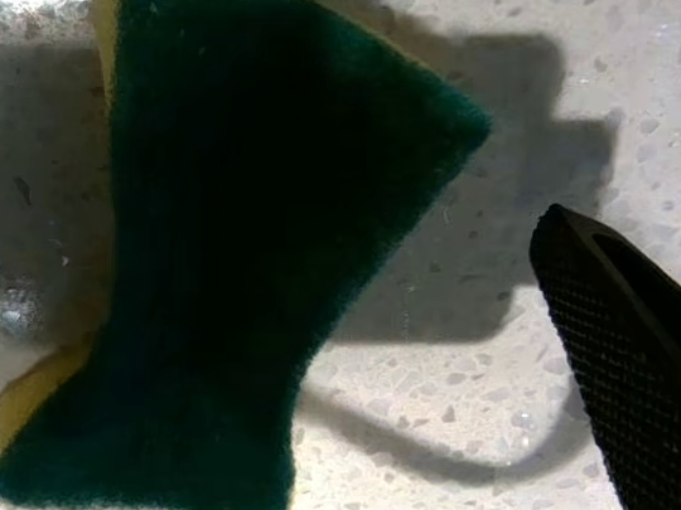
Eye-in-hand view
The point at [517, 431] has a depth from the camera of 15.9 cm.
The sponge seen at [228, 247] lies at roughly 11.6 cm from the camera.
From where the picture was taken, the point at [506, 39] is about 12.3 cm away.
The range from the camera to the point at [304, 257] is 11.9 cm.
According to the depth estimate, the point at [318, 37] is 10.8 cm from the camera.
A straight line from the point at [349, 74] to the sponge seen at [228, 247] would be 2.9 cm long.
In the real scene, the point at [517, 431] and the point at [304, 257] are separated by 6.3 cm, point to point.
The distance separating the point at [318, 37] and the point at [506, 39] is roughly 3.0 cm.
